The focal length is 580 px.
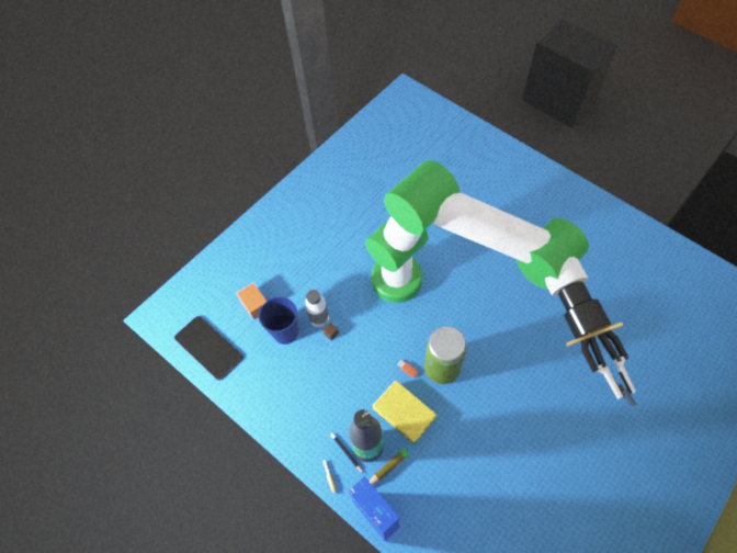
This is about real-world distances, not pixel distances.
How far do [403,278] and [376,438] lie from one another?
0.38 m

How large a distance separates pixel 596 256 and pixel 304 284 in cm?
69.9

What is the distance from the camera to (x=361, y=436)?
3.321 ft

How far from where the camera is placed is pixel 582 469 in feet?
3.71

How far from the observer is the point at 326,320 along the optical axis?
129.5cm

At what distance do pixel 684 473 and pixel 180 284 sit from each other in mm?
1159

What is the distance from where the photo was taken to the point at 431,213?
0.95 m

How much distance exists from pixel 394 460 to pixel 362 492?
0.20 m

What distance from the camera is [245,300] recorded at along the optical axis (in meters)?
1.30

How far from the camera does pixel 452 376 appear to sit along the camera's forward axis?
1186 mm

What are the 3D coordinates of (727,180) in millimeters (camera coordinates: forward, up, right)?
(1864, 322, 1203)

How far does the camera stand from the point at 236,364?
126.3 centimetres

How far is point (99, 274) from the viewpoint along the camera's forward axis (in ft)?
8.13

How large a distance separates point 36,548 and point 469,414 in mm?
1654

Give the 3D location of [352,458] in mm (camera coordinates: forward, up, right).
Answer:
(1157, -363, -31)

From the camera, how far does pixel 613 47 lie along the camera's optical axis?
251.1cm

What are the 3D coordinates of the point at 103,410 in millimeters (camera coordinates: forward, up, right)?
(2201, -498, -979)

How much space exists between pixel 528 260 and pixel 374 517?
506 mm
